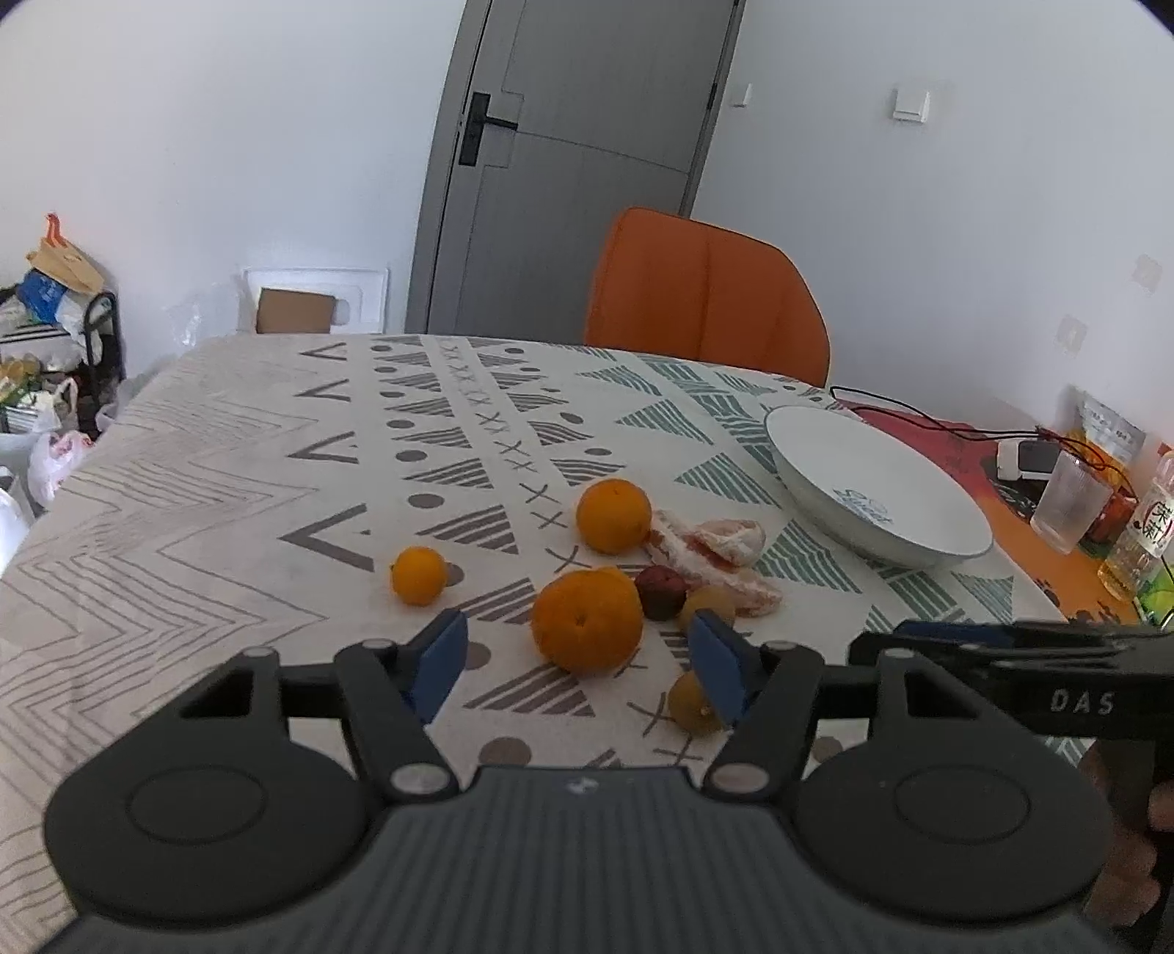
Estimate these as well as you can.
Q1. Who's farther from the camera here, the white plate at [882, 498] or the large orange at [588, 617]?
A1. the white plate

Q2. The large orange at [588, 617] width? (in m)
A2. 0.043 m

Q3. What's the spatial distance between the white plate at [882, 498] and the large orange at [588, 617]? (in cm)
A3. 32.3 cm

